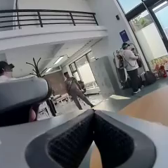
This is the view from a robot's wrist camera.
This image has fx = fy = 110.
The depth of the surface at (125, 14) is 321cm.
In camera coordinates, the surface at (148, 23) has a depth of 281cm.
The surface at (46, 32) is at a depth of 260cm.
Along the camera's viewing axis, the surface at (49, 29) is 264cm out.
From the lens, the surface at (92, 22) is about 393cm away.
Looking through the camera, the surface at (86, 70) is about 629cm away.
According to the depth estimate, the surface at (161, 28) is 254cm from the camera.
